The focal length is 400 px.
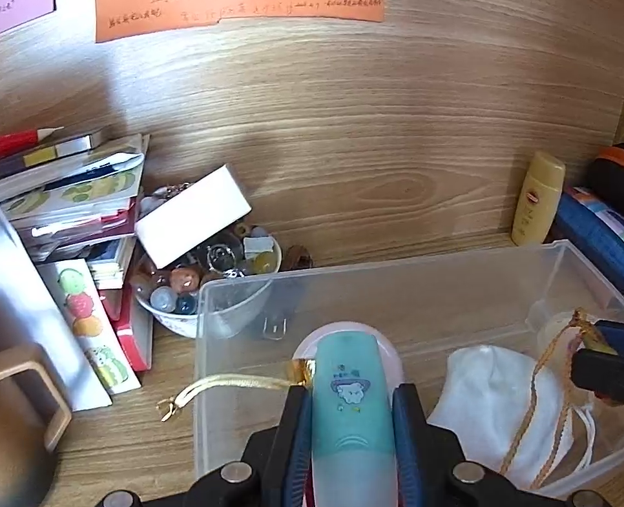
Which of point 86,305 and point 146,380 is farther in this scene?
point 146,380

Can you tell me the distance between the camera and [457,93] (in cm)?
31.2

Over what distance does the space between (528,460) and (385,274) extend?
0.136 m

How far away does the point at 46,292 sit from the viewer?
0.177 m

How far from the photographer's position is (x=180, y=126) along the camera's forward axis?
275 millimetres

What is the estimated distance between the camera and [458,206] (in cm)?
37.8

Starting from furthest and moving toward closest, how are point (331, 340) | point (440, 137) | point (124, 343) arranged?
point (440, 137) → point (124, 343) → point (331, 340)

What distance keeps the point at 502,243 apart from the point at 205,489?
0.394 m

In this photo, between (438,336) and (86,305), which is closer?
(86,305)

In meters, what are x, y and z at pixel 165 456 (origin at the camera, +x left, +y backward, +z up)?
(0.092, -0.205, -0.119)

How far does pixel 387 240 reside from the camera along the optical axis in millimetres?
375

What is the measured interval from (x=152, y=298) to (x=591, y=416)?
263 millimetres

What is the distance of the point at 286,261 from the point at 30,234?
0.212 metres

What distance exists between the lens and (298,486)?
0.079 m

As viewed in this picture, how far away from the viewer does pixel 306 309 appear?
0.247 m

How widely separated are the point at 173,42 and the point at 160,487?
285 mm

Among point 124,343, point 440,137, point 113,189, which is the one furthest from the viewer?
point 440,137

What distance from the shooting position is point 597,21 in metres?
0.281

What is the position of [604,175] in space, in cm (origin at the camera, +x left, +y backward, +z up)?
(-30.4, -33.0, 9.3)

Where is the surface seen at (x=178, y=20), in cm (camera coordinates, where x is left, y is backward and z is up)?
(9.5, -23.0, 16.2)

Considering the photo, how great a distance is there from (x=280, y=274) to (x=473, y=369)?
12.5cm

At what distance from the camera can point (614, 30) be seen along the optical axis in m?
0.286

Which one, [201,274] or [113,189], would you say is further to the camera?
[201,274]
